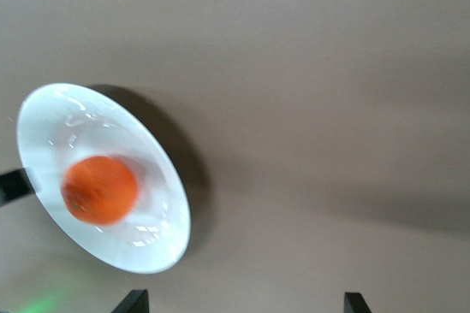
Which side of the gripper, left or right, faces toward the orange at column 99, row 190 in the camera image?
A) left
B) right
A
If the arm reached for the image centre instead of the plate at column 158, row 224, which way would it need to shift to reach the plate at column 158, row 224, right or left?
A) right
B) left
B
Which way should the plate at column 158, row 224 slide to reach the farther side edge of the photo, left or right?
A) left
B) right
B
